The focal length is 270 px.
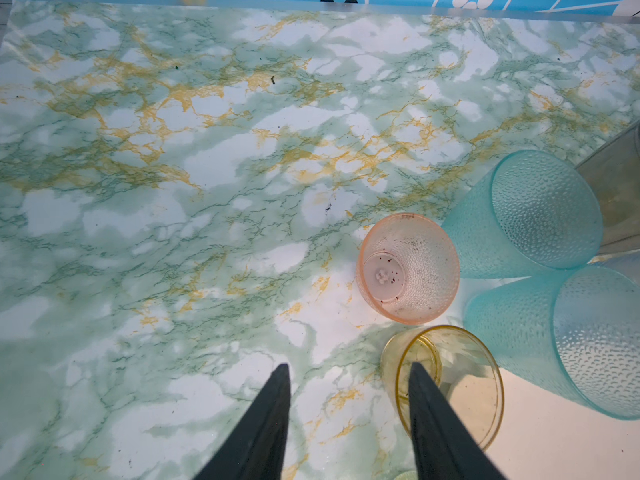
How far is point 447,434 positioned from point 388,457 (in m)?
0.21

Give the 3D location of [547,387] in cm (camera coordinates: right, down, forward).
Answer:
(14.6, 8.9, 16.3)

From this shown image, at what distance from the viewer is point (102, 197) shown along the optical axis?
0.27m

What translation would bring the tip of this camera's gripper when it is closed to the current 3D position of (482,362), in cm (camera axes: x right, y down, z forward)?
(10.6, 3.6, 8.7)

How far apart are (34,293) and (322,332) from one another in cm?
24.0

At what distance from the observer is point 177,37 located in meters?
0.31

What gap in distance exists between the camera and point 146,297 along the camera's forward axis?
254mm

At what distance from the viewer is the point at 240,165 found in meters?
0.28

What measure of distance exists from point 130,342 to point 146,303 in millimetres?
29

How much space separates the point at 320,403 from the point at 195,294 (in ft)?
0.46

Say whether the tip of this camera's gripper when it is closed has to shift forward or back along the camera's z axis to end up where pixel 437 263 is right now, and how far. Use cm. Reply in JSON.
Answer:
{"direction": "forward", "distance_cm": 11.8}

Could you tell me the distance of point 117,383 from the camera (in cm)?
24.0

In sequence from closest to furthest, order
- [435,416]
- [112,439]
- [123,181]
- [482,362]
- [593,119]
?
[435,416] < [482,362] < [112,439] < [123,181] < [593,119]

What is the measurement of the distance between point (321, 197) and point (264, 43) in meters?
0.19

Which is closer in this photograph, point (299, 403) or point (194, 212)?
point (299, 403)

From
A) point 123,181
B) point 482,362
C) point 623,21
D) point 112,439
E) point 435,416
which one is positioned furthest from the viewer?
point 623,21

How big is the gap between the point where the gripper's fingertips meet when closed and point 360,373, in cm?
16.4

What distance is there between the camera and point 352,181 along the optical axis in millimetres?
284

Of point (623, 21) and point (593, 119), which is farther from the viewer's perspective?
point (623, 21)

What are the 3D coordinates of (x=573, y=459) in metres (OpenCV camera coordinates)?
(0.227, 0.184, 0.229)

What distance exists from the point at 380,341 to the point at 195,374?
160mm

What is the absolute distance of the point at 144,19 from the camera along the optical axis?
0.32 meters

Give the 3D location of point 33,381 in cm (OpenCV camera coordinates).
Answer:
(-21.7, 10.0, 23.9)

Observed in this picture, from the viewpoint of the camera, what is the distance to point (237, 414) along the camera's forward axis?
237 millimetres

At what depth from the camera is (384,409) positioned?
238 mm

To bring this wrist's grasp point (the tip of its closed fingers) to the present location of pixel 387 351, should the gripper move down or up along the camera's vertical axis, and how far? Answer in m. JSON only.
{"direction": "down", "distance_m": 0.042}
